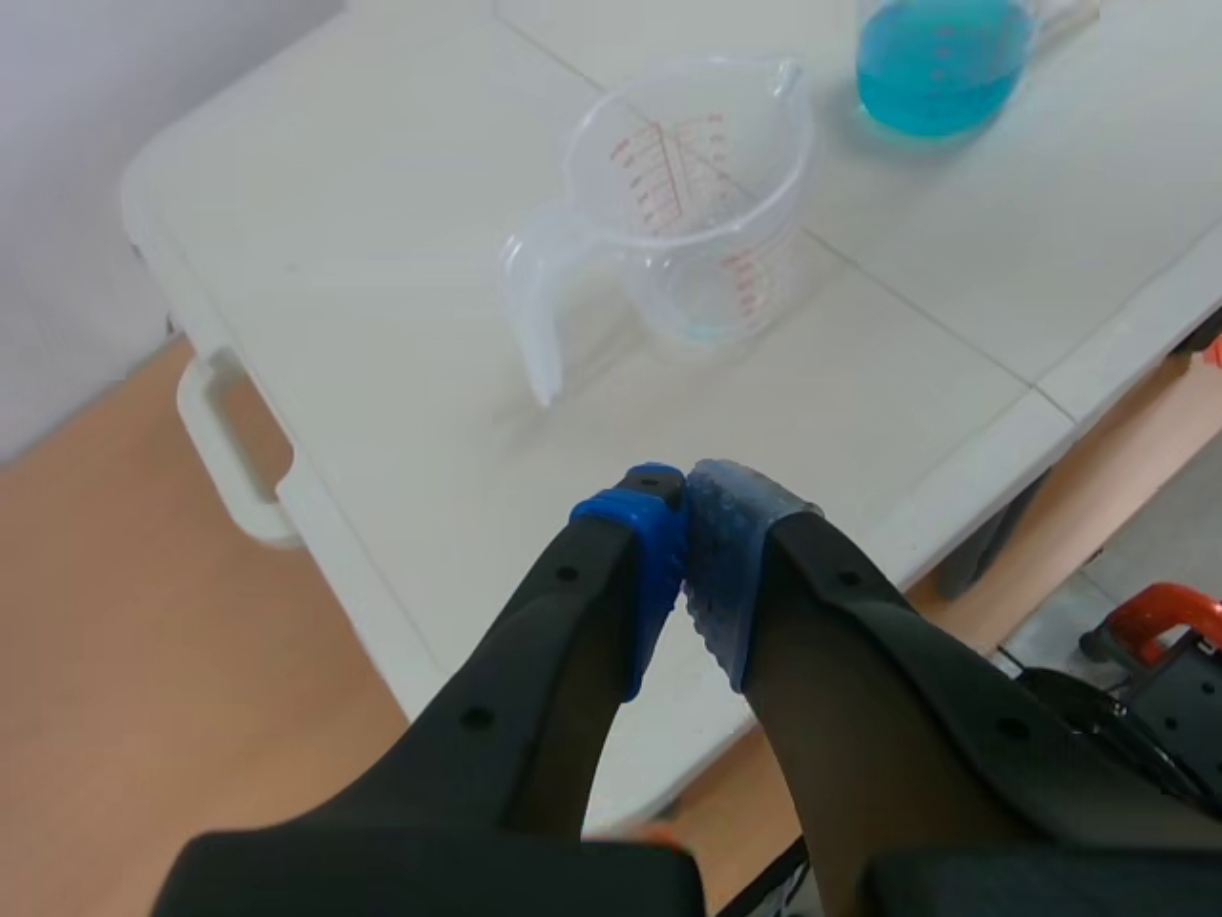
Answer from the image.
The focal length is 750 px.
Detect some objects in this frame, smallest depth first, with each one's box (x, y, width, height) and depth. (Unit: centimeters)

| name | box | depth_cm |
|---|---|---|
| beaker with blue liquid | [857, 0, 182, 136] | 33.2 |
| clear plastic measuring cup | [502, 59, 311, 346] | 33.5 |

